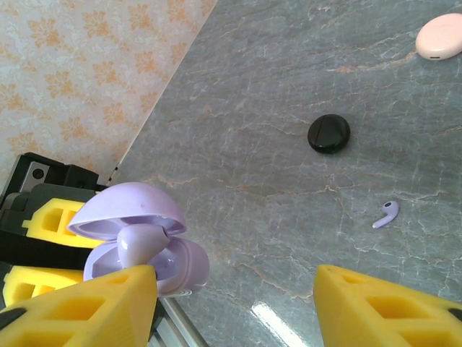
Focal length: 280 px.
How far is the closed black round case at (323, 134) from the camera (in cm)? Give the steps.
Real span ≈ 4.8 cm
Edge pixels: (307, 134), (350, 134)
Span in the image = 350 - 307 = 43 px
Distance = focal length · real span / span in the image = 280 · 4.8 / 43 = 31.3 cm
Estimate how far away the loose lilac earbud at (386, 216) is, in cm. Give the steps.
Real span ≈ 2.9 cm
Edge pixels: (381, 227), (395, 201)
Span in the image = √((395 - 381)² + (227 - 201)²) = 30 px
Distance = focal length · real span / span in the image = 280 · 2.9 / 30 = 27.1 cm
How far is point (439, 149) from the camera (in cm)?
27.3
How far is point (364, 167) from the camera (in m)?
0.310
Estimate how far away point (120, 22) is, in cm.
59.5
